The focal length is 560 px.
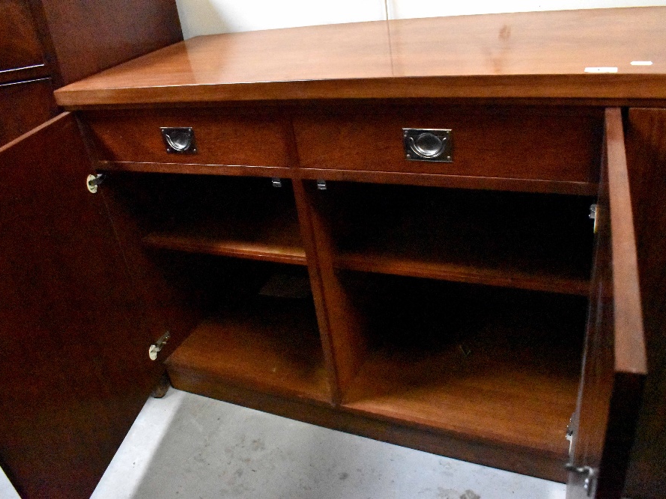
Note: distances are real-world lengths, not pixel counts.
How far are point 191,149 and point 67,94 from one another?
0.23 metres

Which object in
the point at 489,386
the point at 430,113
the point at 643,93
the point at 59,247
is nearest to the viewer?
the point at 643,93

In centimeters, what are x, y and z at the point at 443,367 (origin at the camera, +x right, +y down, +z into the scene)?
(23, 24, 116)

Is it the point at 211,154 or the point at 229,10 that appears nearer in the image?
the point at 211,154

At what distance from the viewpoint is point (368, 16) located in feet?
3.89

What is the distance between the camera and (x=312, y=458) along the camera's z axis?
1.15 m

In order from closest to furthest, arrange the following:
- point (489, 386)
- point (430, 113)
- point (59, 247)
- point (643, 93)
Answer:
point (643, 93)
point (430, 113)
point (59, 247)
point (489, 386)

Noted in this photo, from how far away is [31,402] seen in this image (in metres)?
0.84

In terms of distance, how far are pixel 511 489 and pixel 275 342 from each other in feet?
1.93

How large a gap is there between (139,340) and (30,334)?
0.33 meters

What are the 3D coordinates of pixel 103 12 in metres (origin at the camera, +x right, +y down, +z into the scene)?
(-0.43, -0.45, 1.06)

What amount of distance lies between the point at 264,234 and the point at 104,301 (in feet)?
1.06

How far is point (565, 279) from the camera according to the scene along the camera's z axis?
2.83ft

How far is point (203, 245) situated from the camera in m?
1.12

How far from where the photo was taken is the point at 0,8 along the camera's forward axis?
0.92m

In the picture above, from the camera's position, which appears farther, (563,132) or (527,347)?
(527,347)

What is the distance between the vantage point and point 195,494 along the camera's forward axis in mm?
1096

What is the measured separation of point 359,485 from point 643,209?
711 millimetres

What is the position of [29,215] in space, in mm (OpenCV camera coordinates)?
(-458, -52, 844)

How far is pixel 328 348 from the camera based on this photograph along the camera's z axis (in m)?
1.06

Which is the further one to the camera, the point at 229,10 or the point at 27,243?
the point at 229,10

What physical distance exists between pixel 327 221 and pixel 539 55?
1.39 feet

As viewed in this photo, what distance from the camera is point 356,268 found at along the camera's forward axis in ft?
3.30
